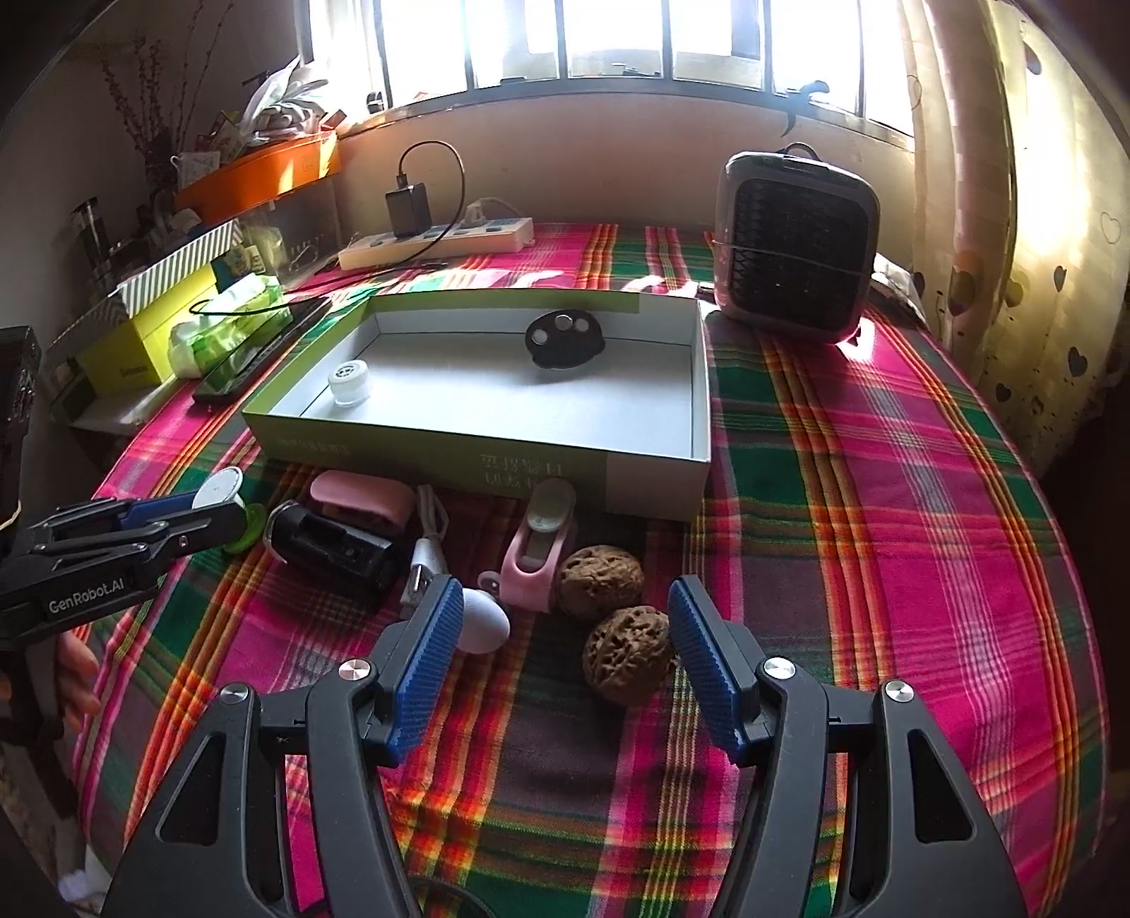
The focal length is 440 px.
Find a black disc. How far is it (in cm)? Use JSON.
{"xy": [563, 339], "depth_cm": 24.9}
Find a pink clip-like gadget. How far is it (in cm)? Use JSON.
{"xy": [540, 547], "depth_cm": 15.1}
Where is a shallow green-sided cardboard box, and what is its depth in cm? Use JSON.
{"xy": [635, 472], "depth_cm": 16.0}
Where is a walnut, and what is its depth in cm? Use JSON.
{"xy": [628, 652], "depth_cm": 11.4}
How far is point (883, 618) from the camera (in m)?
0.132
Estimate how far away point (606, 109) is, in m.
0.425
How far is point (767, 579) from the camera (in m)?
0.153
